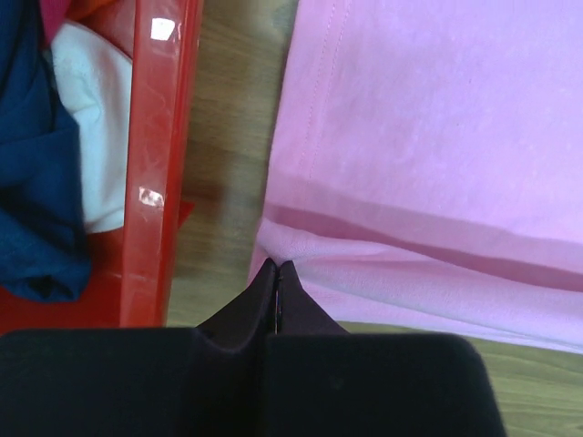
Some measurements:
**Estimate the camera's range to the spot at <97, 282>.
A. 5 cm B. 10 cm C. 19 cm D. 37 cm**
C

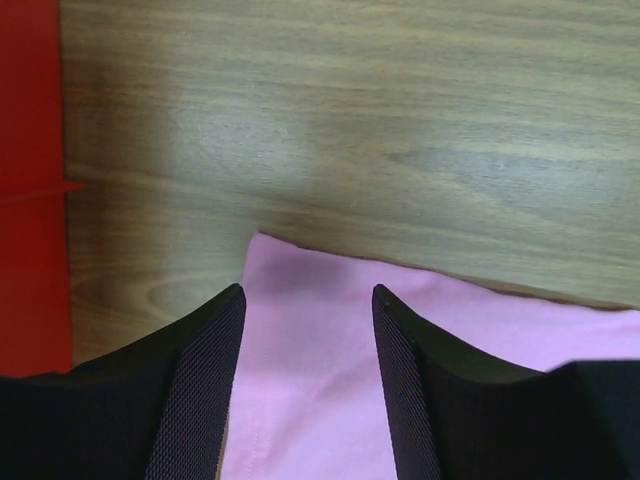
**Estimate the camera's range to the spot at <548, 272>.
A. 30 cm B. 53 cm C. 91 cm D. 18 cm**
D

